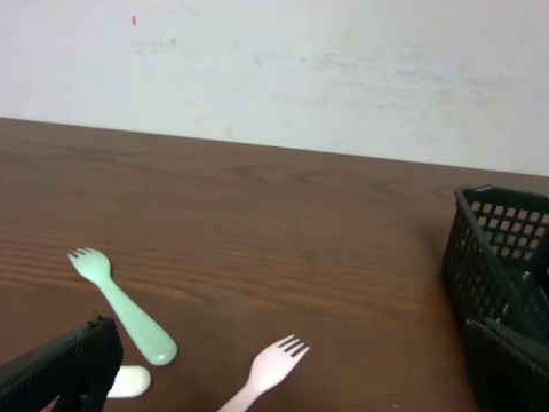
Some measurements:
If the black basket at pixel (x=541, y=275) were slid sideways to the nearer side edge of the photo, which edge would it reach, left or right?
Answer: right
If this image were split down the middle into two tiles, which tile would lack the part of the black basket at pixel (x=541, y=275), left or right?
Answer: left
